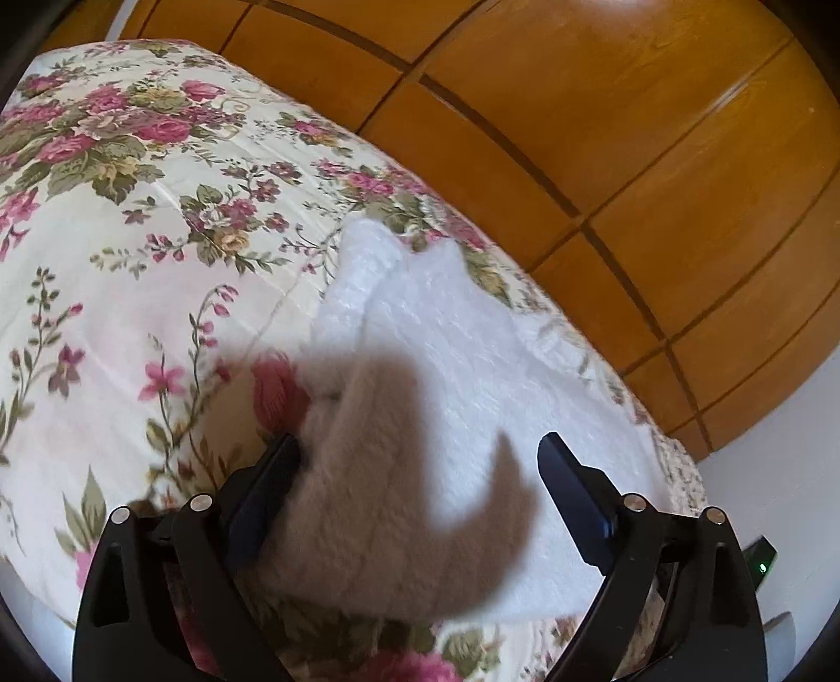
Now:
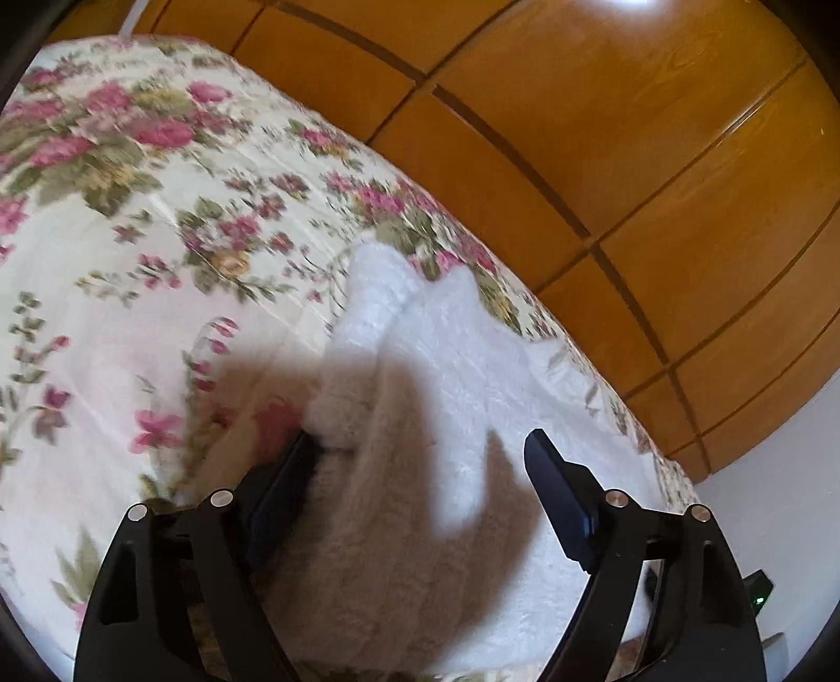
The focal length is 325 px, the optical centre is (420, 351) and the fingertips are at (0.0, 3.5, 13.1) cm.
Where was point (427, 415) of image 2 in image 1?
[411, 364]
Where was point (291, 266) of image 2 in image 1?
[286, 242]
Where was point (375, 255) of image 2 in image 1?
[364, 229]
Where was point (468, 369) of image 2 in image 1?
[452, 328]
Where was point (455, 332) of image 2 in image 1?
[440, 295]
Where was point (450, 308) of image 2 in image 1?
[434, 274]
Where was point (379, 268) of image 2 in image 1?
[367, 240]
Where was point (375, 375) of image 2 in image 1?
[361, 331]
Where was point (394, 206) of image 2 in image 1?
[383, 190]
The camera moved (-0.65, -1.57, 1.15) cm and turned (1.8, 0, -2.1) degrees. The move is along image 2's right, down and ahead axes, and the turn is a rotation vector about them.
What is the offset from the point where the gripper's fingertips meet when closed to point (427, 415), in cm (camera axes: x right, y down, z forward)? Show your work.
In image 1: (411, 364)
Lens distortion: small
With the camera's turn undone = (411, 364) rotated by (-1.8, 0, 2.1) degrees = (410, 374)
Disparity in y = 374 - 415 = -41 px
Pixels from centre = 374 - 351 = 23 px
Depth = (focal length * move down - pixels from centre * move ahead) / disparity = (325 * (-1.57) - 23 * 1.15) / (-41) = (-510.25 - 26.45) / (-41) = -536.7 / (-41) = 13.1 cm
Right of the camera = (x - centre x) * depth / focal length = (427 - 420) * 13.1 / 325 = 0.3 cm
Down from the camera = (y - centre y) * depth / focal length = (415 - 351) * 13.1 / 325 = 2.6 cm
From the fingertips = (right, down, depth) - fingertips = (0.3, 2.6, 13.1) - (0.0, 3.5, 13.1) = (0.3, -0.9, 0.0) cm
Between the fingers? yes
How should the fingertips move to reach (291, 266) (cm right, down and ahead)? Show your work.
In image 1: (286, 242)
Lens distortion: too large to triangulate
Depth: about 17.1 cm
Right of the camera: about -7.4 cm
Down from the camera: about -4.9 cm
From the fingertips = (right, down, depth) - fingertips = (-7.4, -4.9, 17.1) - (0.0, 3.5, 13.1) = (-7.4, -8.4, 4.0) cm
Between the fingers? no
